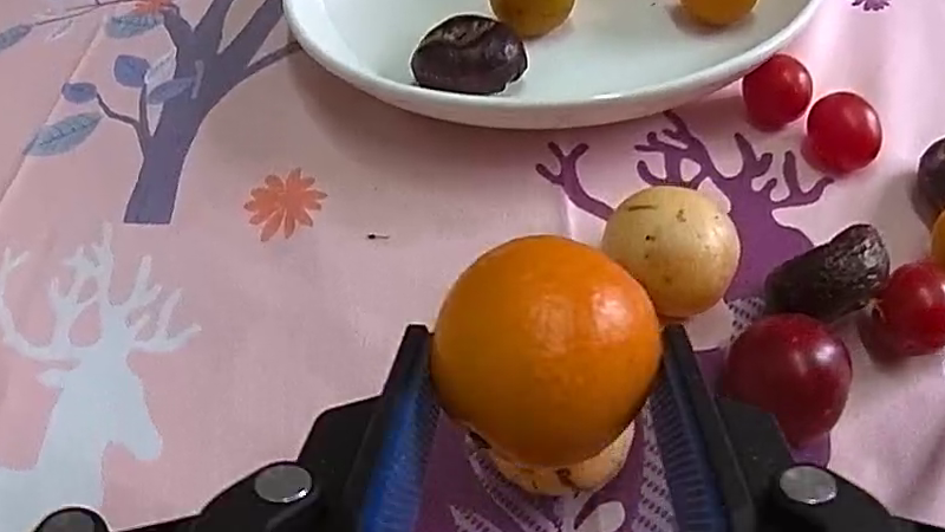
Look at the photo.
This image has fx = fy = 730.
- Would pushing the orange at pixel <542, 358> away from the tomato at pixel <779, 91> send it rightward in this image?
(A) yes
(B) no
- B
- Which side edge, right or left, could the pink cloth at pixel <123, 240> reach only after the longer sideways trip?
(A) right
(B) left
- A
- A gripper starting at the camera moves straight at a fixed speed. Which of the pale yellow fruit at pixel <667, 235> or the orange at pixel <542, 358> takes more time to reach?
(A) the pale yellow fruit
(B) the orange
- A
- Making a two-panel strip of the tomato at pixel <779, 91> and the orange at pixel <542, 358> arranged as they are in the photo, which panel goes on the left, the orange at pixel <542, 358> or the tomato at pixel <779, 91>?
(A) the tomato
(B) the orange
- B
